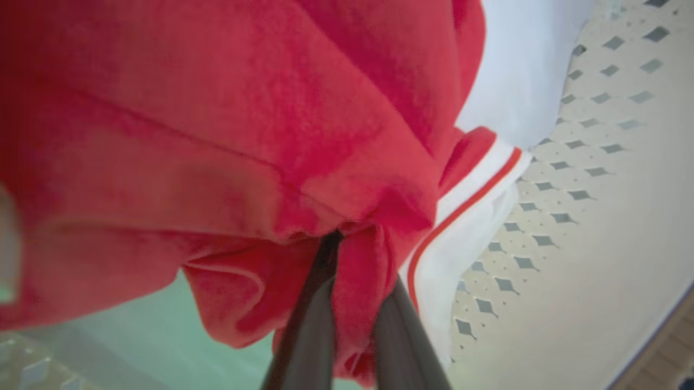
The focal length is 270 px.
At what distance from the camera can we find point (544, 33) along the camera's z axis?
21.5cm

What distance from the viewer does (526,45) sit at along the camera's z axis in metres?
0.21

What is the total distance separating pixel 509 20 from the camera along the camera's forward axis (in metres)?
0.20
